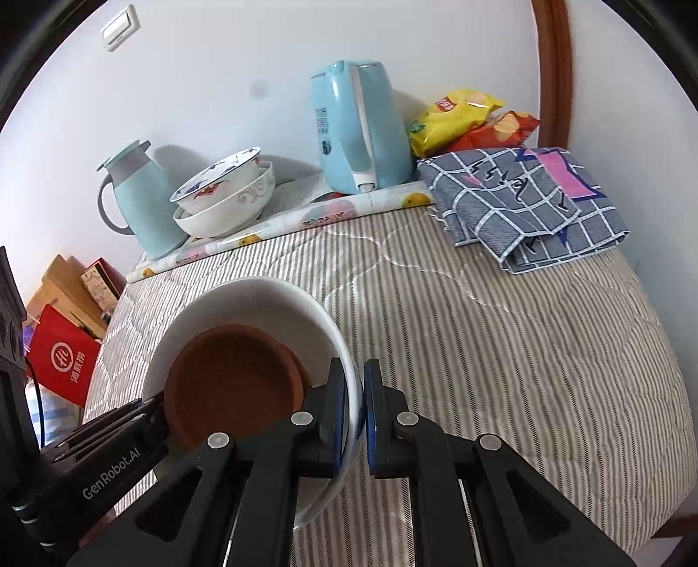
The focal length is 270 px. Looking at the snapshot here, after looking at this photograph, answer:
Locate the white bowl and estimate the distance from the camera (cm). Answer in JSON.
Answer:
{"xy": [262, 301], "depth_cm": 13.2}

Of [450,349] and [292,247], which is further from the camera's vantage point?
[292,247]

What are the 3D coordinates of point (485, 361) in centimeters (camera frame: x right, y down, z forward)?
(11.5, 5.6, 21.2)

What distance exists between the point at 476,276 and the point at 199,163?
549mm

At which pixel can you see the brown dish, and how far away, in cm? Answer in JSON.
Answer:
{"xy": [231, 380], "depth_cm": 11.7}

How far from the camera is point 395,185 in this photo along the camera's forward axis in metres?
0.349

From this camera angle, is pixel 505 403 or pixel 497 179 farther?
pixel 497 179

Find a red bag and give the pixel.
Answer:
(61, 362)

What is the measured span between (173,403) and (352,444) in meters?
0.087

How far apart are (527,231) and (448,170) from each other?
12.7cm

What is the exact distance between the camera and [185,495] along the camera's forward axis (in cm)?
4.6

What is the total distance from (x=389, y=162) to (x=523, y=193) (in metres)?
0.190

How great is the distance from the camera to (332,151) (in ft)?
1.118

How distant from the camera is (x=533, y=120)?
28.4 centimetres

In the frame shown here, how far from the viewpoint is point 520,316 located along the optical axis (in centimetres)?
22.8

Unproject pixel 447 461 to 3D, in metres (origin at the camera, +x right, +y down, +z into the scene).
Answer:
(0.024, 0.043, 0.058)

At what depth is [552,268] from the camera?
0.819ft

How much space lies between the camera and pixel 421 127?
36.0 cm

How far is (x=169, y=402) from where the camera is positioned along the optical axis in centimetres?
9.8
